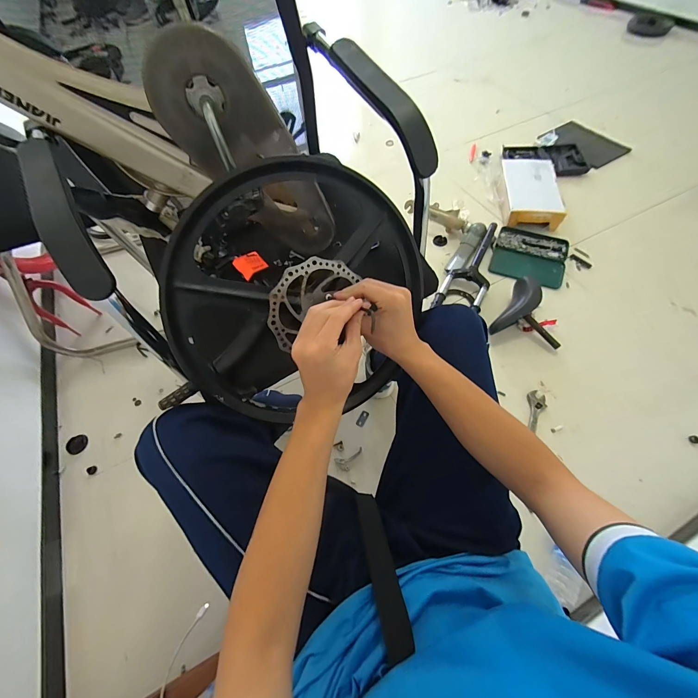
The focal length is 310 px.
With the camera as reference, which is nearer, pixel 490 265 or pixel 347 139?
pixel 490 265

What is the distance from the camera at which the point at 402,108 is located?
458mm

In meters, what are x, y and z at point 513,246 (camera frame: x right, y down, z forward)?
(0.631, -0.393, 1.180)

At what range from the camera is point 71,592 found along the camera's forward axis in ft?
2.333

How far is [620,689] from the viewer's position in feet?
0.671

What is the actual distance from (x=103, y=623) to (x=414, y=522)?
0.744 m

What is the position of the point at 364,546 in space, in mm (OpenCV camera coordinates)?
(22, 266, 414)

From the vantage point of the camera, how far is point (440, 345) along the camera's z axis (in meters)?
0.458

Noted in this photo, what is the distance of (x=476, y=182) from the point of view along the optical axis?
4.633 feet

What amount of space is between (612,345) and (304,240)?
1.047 meters

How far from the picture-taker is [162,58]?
36.1cm

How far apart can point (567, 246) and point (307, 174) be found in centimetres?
112.3

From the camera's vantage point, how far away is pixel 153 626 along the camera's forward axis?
690 mm

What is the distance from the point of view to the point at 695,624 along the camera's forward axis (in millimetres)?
193

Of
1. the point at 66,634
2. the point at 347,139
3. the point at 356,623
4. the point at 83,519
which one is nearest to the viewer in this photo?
the point at 356,623

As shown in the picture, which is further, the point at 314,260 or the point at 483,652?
the point at 314,260

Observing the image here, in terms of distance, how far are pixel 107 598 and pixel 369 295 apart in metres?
0.898

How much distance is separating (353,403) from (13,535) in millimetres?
767

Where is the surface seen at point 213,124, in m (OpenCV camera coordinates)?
(-0.179, -0.297, 0.407)

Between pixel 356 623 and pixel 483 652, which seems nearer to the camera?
pixel 483 652

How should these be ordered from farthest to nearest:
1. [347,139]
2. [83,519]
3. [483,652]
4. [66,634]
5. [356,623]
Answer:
[347,139], [83,519], [66,634], [356,623], [483,652]

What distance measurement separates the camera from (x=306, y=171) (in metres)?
0.431

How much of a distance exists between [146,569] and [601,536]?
3.025 feet
